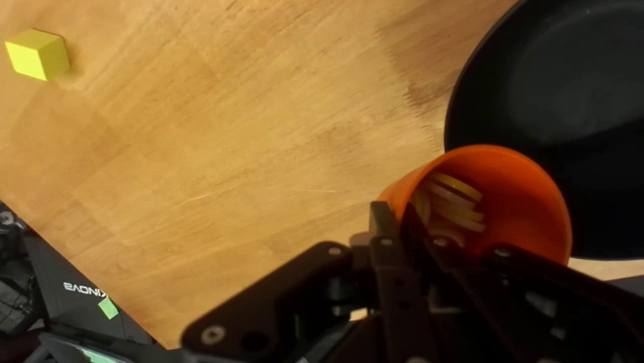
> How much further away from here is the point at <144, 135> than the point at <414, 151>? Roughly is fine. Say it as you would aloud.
eight centimetres
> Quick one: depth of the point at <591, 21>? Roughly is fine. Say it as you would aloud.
twenty-one centimetres
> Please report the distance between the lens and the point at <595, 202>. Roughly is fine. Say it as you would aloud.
twenty-four centimetres
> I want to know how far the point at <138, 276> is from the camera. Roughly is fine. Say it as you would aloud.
fifty-four centimetres
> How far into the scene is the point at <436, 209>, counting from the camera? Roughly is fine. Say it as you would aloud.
twenty centimetres
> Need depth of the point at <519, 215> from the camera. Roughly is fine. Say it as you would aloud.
nineteen centimetres
